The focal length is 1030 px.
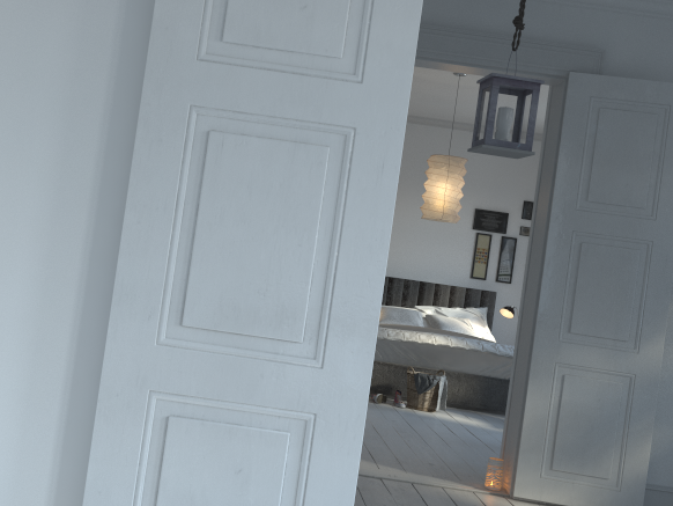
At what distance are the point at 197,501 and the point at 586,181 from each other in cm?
373

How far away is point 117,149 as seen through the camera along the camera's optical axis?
8.50 ft

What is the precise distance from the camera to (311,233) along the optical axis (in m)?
2.56

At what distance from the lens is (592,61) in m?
5.76

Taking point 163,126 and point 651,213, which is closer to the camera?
point 163,126

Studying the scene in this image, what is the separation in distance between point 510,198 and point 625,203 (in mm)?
5796

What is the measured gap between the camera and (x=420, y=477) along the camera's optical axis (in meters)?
5.85

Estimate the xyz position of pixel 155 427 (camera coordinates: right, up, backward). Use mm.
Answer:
(-450, -435, -2537)

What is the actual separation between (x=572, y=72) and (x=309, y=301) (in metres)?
3.60

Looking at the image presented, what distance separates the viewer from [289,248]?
256 cm

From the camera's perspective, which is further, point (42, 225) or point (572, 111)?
point (572, 111)

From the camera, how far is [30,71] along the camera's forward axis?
2.57 meters

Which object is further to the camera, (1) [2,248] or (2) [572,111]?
(2) [572,111]

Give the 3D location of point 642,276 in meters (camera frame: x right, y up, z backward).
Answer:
(1.63, -0.12, -5.68)

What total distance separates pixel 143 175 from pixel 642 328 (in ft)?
12.6

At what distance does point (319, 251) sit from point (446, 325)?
319 inches

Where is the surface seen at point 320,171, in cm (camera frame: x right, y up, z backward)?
(-4, 20, -256)

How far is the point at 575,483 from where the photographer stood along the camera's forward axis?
5684 millimetres

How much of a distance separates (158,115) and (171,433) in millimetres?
792

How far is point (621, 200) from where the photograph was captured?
18.7 ft

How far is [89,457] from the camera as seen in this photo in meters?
2.52
